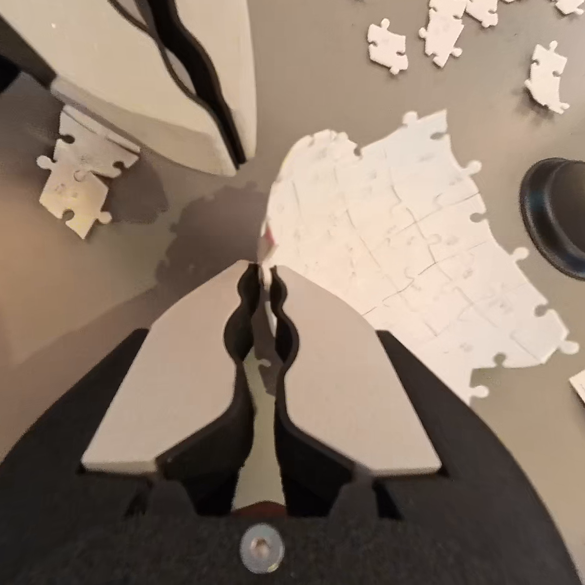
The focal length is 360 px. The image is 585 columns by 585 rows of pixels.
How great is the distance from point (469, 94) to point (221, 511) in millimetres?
303

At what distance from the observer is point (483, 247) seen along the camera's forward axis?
0.181 m

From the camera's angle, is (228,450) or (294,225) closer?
(228,450)

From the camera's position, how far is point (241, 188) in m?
0.195

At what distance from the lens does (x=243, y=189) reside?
19.5cm

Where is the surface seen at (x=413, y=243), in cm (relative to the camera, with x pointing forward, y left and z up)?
(18.3, -5.9, 2.4)

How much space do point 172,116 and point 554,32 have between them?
1.197 ft

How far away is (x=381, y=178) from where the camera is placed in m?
0.174

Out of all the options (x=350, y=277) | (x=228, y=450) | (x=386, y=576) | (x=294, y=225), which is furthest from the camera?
(x=350, y=277)

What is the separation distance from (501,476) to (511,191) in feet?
0.799

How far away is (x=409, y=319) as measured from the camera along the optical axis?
0.184 m

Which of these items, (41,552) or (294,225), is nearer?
(41,552)

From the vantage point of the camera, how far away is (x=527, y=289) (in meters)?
0.175

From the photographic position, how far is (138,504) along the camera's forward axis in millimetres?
57

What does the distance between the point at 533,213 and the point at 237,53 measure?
0.229 m

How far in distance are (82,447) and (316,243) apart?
0.412ft

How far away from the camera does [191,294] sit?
10.5 cm

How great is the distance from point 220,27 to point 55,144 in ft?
0.391

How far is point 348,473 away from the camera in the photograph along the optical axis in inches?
2.54

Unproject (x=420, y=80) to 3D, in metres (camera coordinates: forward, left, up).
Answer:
(0.255, -0.085, 0.144)

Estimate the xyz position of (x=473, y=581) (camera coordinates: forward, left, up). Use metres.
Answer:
(0.048, -0.023, -0.037)

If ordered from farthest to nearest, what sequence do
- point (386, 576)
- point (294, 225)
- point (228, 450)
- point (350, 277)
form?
point (350, 277) > point (294, 225) > point (228, 450) > point (386, 576)
